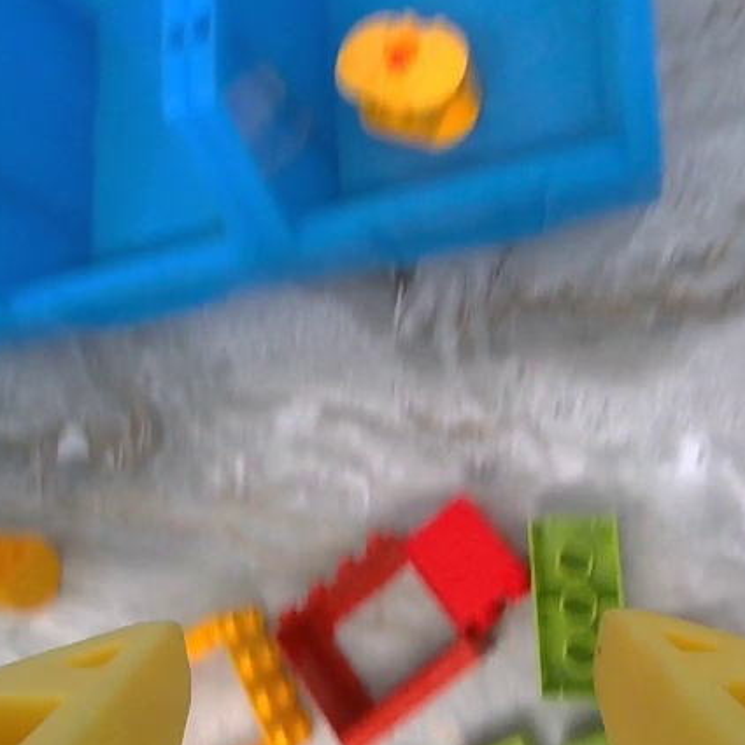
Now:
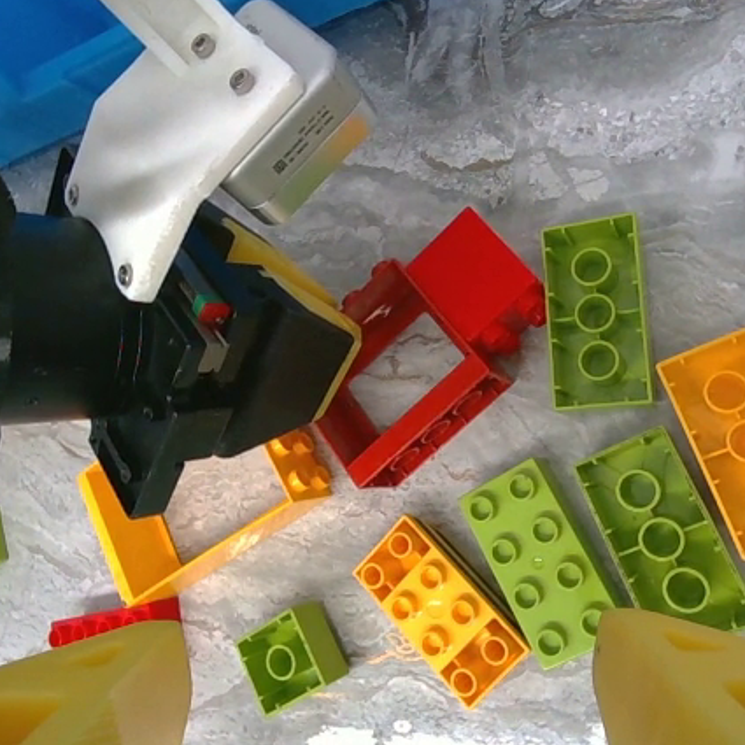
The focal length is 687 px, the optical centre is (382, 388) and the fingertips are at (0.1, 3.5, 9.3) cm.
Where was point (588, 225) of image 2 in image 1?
[572, 519]
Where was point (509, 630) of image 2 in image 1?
out of view
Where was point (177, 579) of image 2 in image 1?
out of view
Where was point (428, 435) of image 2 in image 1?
[418, 706]
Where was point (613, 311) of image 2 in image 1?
[594, 601]
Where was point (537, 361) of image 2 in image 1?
[519, 623]
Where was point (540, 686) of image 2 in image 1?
out of view
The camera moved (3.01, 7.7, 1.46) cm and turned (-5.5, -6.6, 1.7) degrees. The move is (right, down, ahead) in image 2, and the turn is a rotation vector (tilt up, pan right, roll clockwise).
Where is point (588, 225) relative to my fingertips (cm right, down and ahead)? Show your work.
Match in image 1: (572, 519)
Lens distortion: small
With the camera's turn undone = (572, 519) rotated by (5.5, 6.6, -1.7) degrees = (660, 448)
Shift in y = 448 - 225 = 223 px
Pixels from centre = 448 - 388 = 60 px
Depth = (focal length * move down - pixels from centre * move ahead) / shift = (687 * 7.7 - 60 * 1.46) / 223 = (5289.9 - 87.6) / 223 = 5202.3 / 223 = 23.3 cm
Right of the camera = (x - centre x) * depth / focal length = (588 - 382) * 23.3 / 687 = 7.0 cm
Down from the camera = (y - centre y) * depth / focal length = (225 - 388) * 23.3 / 687 = -5.5 cm
Offset = (right, down, depth) - fingertips = (7.0, -5.5, 23.3) - (0.1, 3.5, 9.3) = (6.9, -9.0, 14.0) cm
Is that point where the fingertips would close? no
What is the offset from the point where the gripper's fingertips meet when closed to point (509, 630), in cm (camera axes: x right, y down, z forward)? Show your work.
Match in image 1: out of view, so can't triangulate
Estimated depth ≈ 22.9 cm
Right of the camera = (x - centre x) * depth / focal length = (509 - 382) * 22.9 / 687 = 4.2 cm
Down from the camera = (y - centre y) * depth / focal length = (630 - 388) * 22.9 / 687 = 8.1 cm
Offset = (right, down, depth) - fingertips = (4.2, 8.1, 22.9) - (0.1, 3.5, 9.3) = (4.1, 4.6, 13.6) cm
Is that point where the fingertips would close? no
